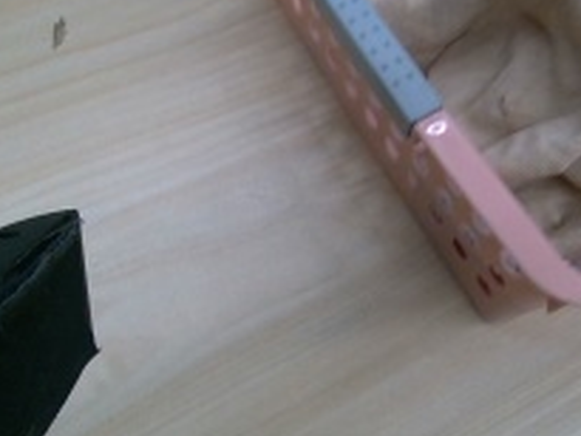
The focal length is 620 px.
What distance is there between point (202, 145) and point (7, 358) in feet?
0.617

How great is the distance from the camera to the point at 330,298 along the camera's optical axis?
0.765 feet

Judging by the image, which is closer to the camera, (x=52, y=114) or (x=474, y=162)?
(x=474, y=162)

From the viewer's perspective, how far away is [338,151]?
25.4cm

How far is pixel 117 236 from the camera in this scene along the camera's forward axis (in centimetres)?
24.1

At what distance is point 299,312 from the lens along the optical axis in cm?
23.1

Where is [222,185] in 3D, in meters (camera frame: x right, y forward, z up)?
(-0.027, 0.248, 0.013)

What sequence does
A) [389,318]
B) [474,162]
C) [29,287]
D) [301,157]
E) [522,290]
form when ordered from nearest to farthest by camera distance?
[29,287]
[474,162]
[522,290]
[389,318]
[301,157]

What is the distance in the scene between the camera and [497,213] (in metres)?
0.156

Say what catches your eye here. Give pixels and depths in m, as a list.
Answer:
- beige cloth (556, 77): 0.195 m

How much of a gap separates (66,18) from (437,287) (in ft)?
0.650

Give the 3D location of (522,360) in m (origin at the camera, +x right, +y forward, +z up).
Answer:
(0.087, 0.225, -0.053)

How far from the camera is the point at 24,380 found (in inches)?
2.96

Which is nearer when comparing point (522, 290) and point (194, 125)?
point (522, 290)

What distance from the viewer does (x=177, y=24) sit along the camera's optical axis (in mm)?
275

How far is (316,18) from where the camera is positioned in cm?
23.7

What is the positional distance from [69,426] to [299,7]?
180 mm

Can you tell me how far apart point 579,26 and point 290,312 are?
13.7 cm
